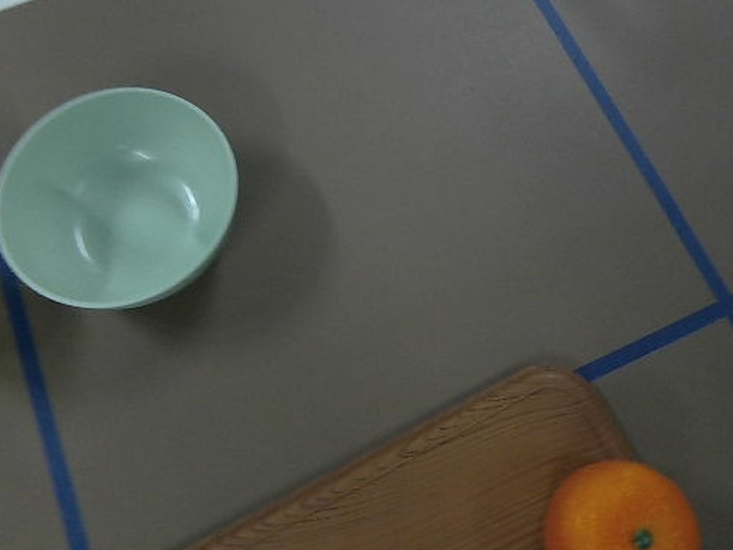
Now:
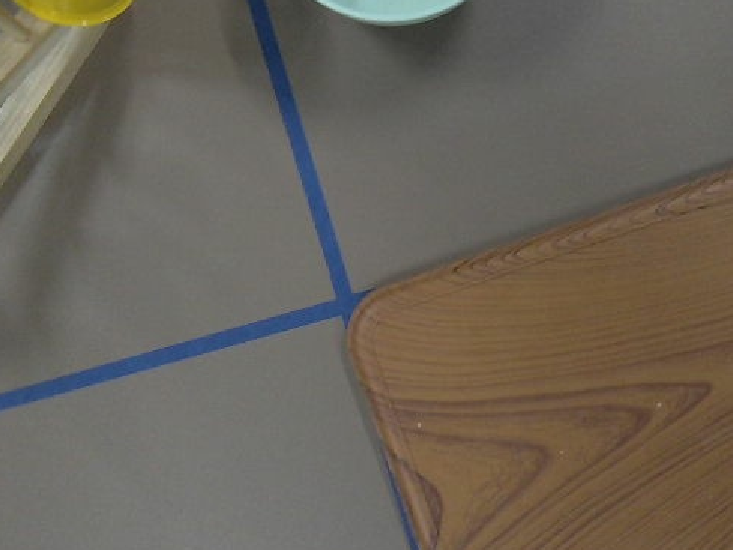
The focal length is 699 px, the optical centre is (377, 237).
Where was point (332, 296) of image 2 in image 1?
out of view
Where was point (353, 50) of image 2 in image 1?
[104, 333]
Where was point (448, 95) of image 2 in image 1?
[195, 365]
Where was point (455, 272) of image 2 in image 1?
[206, 548]
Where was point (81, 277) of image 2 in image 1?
out of view
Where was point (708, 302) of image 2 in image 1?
[463, 544]
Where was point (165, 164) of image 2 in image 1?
out of view
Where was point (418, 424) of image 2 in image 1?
out of view
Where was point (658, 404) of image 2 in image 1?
out of view
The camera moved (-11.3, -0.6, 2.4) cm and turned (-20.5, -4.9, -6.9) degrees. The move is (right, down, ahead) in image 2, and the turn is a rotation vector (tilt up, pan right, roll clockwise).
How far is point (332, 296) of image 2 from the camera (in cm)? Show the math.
In image 1: out of view, so can't triangulate
Estimated depth ≈ 40.6 cm
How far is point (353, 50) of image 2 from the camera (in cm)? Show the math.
In image 1: (104, 333)
Lens distortion: small
With the camera's turn undone = (104, 333) rotated by (20.5, 4.9, 6.9) degrees = (172, 51)
Disparity in x = 172 − 353 = -181 px
Pixels from centre = 172 − 377 = -205 px
Depth = (focal length × move right − pixels from centre × move ahead) ÷ disparity = (699 × (-11.3) − (-205) × 2.4) ÷ (-181) = (-7898.7 − (-492)) ÷ (-181) = -7406.7 ÷ (-181) = 40.9 cm
